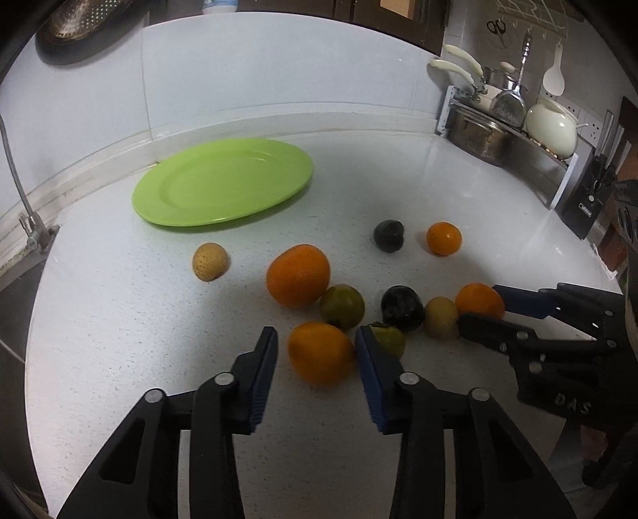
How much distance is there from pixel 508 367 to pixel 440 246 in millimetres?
121

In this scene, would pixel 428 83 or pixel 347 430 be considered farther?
pixel 428 83

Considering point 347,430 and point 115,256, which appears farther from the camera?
point 115,256

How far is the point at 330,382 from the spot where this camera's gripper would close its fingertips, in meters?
0.028

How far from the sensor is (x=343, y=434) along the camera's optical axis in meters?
0.109

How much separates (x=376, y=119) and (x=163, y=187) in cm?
46.5

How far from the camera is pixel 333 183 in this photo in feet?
0.919

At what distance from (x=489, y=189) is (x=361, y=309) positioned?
16.16 inches

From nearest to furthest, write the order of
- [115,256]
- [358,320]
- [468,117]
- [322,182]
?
[358,320] < [115,256] < [322,182] < [468,117]

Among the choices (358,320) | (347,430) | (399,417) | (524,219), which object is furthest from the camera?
(524,219)

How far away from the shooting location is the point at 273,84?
33.1cm

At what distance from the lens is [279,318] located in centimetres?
15.5

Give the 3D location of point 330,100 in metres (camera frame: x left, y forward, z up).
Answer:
(-0.029, 0.404, 0.340)

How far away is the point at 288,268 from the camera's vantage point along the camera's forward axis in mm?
141

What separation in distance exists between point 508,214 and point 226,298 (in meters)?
0.415

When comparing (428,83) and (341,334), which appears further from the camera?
(428,83)

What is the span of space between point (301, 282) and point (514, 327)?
0.125 meters

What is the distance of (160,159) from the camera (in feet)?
1.018

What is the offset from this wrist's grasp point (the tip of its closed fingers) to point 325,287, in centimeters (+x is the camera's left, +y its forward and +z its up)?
(-0.6, 2.0, 2.5)

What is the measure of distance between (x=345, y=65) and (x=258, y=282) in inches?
18.04

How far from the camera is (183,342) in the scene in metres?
0.135

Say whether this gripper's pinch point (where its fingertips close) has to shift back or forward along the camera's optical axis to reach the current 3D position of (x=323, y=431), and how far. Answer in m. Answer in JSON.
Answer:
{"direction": "back", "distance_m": 0.021}

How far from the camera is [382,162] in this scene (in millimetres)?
349

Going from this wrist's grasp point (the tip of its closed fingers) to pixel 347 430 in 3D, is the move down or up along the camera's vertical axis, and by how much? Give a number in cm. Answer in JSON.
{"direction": "down", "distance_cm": 5.0}

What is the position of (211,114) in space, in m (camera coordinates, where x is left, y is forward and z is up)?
(0.174, 0.318, 0.260)

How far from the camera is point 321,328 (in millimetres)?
120

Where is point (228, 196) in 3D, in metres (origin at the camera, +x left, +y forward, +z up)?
(0.093, 0.238, 0.079)
